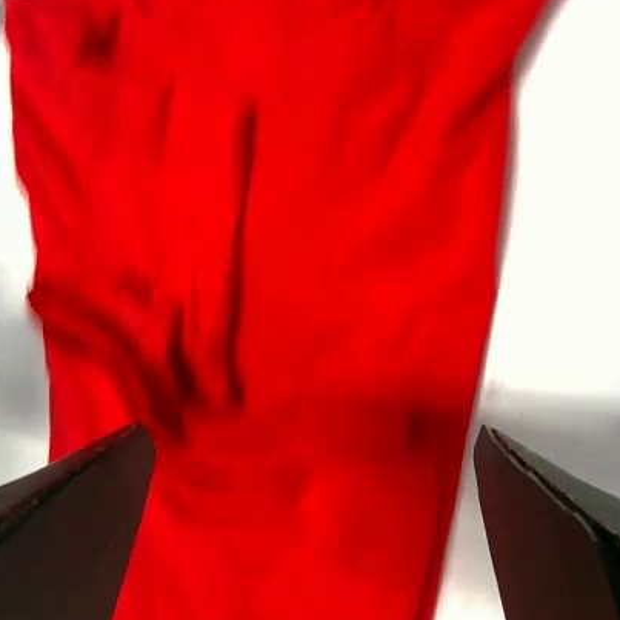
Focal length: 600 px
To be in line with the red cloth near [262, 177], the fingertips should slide 2.6 cm left.
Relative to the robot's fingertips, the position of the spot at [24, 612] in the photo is lower.
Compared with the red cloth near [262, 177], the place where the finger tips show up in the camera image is lower.
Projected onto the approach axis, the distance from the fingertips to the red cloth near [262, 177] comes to 13.4 cm.
